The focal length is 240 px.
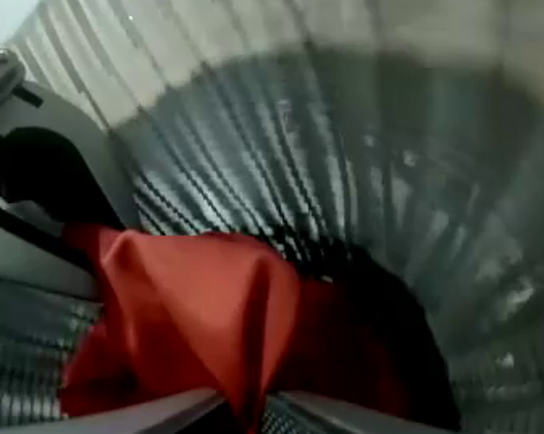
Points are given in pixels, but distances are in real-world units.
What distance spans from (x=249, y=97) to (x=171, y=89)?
63mm

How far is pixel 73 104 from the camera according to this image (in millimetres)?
174

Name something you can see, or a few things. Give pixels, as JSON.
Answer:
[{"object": "red garment", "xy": [196, 315]}]

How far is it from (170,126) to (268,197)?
0.335ft

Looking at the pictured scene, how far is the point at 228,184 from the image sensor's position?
21.8 centimetres

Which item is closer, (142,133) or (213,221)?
(142,133)

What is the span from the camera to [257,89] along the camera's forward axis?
0.476ft

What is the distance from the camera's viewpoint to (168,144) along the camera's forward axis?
20.2cm

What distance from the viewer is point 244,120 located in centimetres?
17.0

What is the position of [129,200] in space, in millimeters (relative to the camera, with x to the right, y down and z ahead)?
(-143, -21, 226)

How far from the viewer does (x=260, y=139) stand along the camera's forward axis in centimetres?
17.8

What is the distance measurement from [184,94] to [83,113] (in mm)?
102

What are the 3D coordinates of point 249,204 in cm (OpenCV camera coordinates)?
(-2.1, -1.2, 22.6)

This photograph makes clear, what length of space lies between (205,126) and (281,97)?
6.9cm

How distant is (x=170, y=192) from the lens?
23.2 cm

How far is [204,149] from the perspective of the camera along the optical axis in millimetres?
201
